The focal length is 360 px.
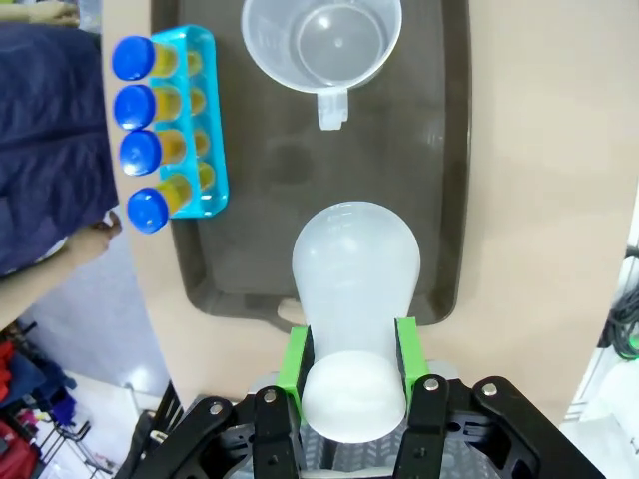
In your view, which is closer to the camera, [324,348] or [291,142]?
[324,348]

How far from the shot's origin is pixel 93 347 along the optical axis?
1.904 metres

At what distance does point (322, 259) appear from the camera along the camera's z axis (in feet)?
0.621

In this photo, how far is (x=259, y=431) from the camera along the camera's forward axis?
8.9 cm

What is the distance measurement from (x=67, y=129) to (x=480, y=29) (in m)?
0.496

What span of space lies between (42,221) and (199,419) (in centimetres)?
43.8

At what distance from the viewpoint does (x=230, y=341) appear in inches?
17.33

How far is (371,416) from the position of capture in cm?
10.9

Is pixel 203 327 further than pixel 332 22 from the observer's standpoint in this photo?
Yes

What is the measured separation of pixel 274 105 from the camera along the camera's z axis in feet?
1.038

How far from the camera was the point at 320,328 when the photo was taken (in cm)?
14.7

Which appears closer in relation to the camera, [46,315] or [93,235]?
[93,235]

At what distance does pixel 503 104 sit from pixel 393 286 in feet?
0.755

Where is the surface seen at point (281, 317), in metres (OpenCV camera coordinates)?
(-0.045, 0.079, 0.390)

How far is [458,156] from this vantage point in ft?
0.970

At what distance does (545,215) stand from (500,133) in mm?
98

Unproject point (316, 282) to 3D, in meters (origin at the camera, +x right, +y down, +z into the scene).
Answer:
(-0.003, 0.018, 0.178)
